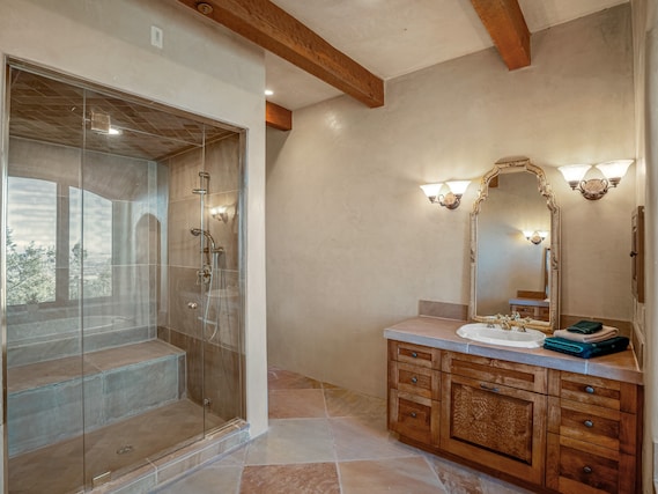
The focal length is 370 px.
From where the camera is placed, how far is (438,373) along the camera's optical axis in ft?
8.34

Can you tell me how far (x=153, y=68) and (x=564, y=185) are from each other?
280 cm

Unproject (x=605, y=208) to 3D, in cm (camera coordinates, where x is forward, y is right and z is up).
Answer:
(248, 182, 25)

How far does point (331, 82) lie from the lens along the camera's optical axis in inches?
123

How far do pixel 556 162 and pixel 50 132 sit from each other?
3.45 meters

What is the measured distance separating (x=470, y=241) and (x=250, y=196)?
5.87 ft

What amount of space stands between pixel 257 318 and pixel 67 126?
5.99 feet

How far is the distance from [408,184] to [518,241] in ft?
3.48

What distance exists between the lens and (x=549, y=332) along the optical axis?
260cm

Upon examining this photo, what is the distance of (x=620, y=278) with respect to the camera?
2.44m

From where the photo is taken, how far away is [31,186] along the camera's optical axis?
2.54 m

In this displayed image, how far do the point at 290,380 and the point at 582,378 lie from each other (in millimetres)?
2829

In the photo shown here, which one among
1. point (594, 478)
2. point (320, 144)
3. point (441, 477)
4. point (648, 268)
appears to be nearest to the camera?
point (648, 268)

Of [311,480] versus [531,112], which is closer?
[311,480]

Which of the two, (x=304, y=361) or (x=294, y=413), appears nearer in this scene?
(x=294, y=413)

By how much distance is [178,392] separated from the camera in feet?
10.3

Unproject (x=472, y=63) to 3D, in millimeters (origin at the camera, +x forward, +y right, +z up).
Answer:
(3043, 1166, 1499)

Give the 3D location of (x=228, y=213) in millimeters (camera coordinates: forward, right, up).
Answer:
(2926, -799, 265)

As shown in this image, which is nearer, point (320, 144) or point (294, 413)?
point (294, 413)

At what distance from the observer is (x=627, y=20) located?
241 cm

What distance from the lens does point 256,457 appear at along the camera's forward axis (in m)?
2.58

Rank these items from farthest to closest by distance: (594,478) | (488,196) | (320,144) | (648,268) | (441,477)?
(320,144) → (488,196) → (441,477) → (594,478) → (648,268)

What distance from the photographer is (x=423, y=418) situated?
2617mm
